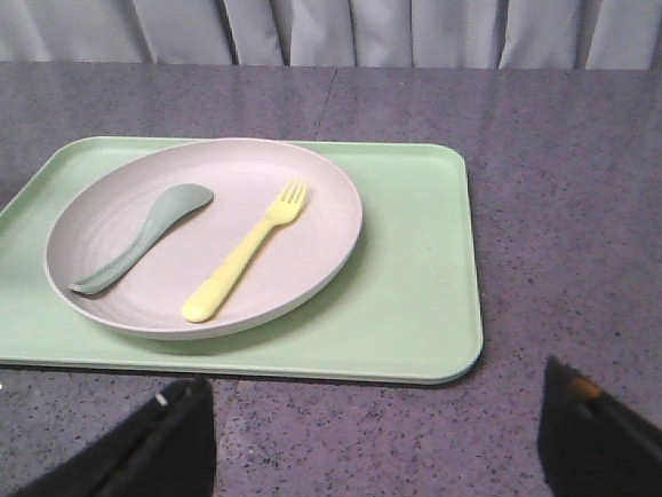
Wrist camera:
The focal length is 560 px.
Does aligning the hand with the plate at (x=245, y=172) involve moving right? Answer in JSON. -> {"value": false}
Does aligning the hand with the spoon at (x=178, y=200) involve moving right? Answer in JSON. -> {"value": false}
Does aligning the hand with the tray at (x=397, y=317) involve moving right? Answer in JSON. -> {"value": true}
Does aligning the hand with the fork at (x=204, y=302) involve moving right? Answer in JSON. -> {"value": false}
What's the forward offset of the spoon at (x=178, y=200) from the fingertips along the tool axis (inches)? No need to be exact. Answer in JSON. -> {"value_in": 13}
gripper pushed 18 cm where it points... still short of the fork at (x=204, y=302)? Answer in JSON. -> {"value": true}
